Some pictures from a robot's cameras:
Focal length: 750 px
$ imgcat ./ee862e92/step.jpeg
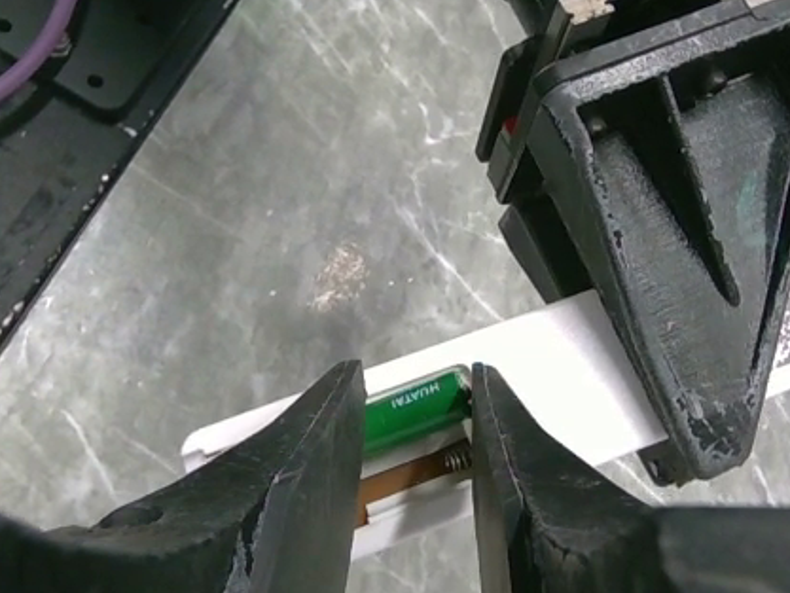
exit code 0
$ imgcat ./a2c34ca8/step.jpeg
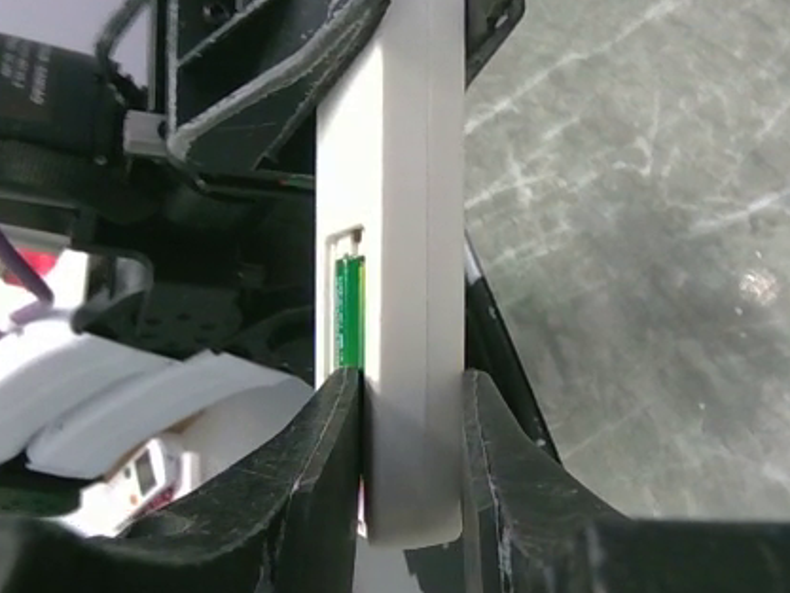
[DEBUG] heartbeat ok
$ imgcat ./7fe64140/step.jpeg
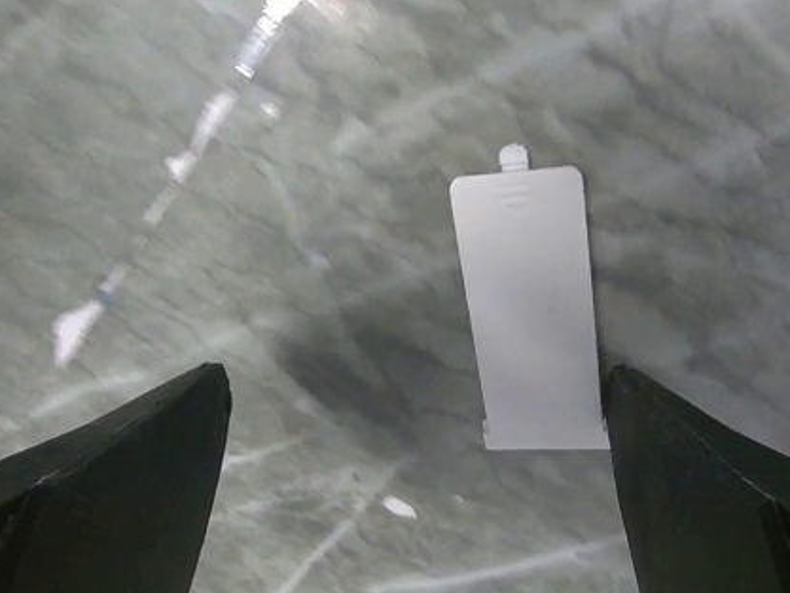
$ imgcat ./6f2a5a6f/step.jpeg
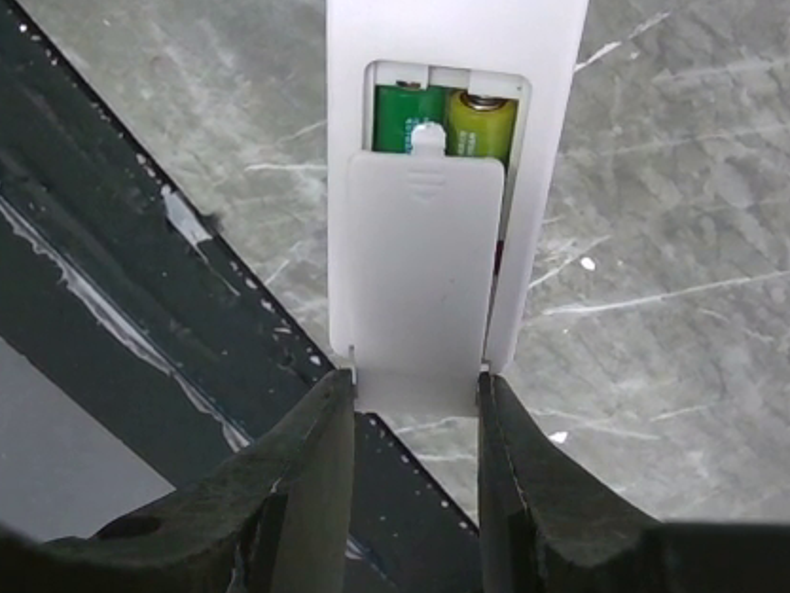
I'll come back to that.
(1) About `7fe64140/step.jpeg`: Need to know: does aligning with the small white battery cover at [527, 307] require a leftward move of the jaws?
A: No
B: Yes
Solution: A
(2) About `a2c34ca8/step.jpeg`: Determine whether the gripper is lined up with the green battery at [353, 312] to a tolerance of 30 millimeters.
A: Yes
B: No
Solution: A
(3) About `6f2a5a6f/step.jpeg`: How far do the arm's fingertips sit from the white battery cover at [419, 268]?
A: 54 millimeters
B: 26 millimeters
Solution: B
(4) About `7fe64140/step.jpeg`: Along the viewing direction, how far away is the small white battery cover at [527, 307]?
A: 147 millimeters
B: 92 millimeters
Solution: A
